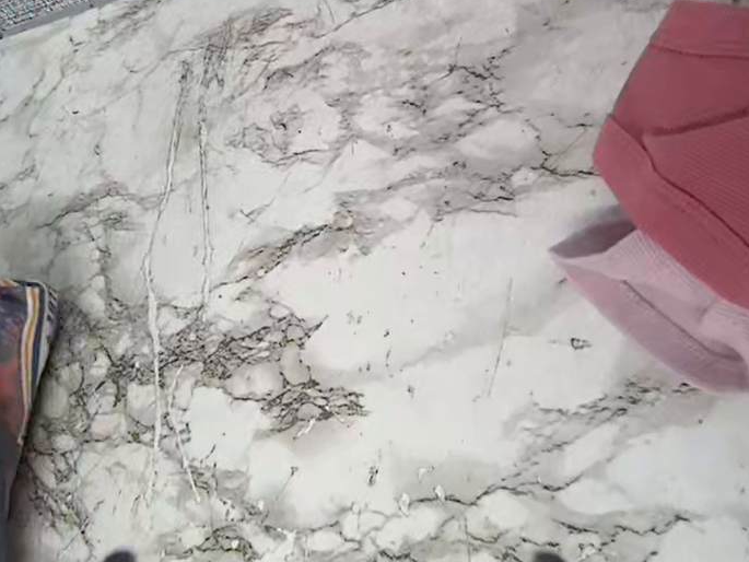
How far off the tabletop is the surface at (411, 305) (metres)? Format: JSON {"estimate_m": 0.000}
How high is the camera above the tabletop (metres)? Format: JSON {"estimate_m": 0.324}
